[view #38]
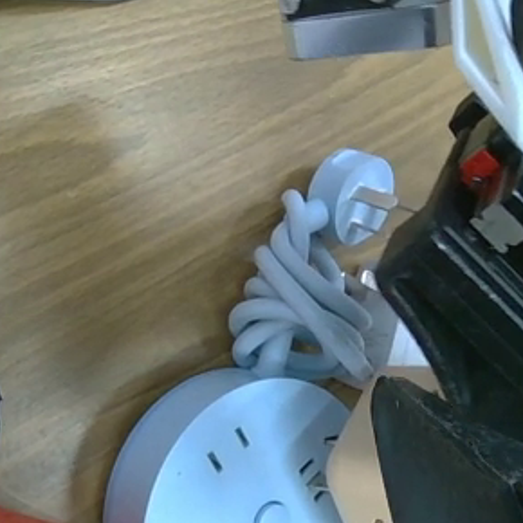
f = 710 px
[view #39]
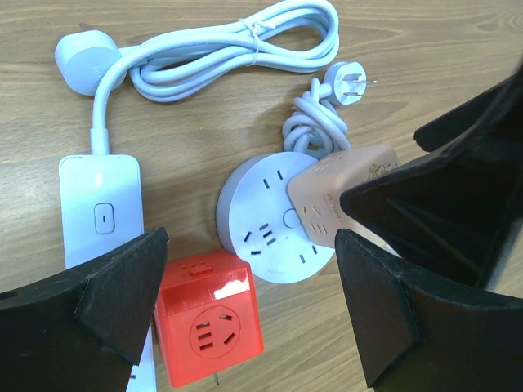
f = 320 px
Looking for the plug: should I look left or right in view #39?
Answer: left
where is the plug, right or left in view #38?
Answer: right
